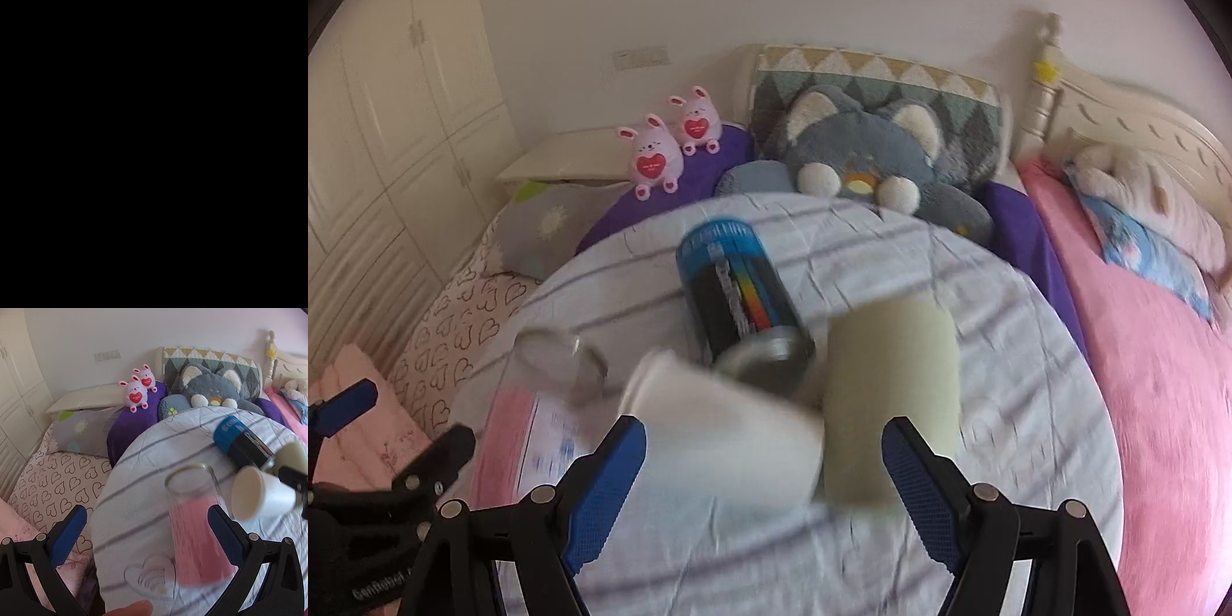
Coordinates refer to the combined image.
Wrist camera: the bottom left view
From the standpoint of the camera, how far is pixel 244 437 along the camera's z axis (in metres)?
0.195

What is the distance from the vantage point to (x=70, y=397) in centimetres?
118.0

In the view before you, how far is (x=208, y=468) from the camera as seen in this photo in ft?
0.561

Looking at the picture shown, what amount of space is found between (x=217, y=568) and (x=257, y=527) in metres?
0.118

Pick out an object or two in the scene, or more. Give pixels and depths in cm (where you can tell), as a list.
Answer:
- clear heart-shaped dish (147,575)
- pink label (194,521): 12.6 cm

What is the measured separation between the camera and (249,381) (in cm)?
69.1

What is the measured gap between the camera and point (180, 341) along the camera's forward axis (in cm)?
77.3

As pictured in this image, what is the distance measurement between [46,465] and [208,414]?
1078 mm

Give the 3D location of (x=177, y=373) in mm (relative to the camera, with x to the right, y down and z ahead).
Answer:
(154, -561, 796)

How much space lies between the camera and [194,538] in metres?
0.117

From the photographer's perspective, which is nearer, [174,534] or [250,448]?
[174,534]

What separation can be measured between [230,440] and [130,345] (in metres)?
1.136

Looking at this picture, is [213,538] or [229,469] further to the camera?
[229,469]

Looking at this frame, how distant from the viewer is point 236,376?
0.663 meters

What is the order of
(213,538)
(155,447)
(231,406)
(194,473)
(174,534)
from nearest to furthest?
(213,538) → (174,534) → (194,473) → (155,447) → (231,406)

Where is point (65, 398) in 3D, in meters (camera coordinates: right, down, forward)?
(-0.899, -0.659, 1.199)

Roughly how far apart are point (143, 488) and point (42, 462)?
1.084 metres

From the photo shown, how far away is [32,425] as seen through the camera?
3.934 ft
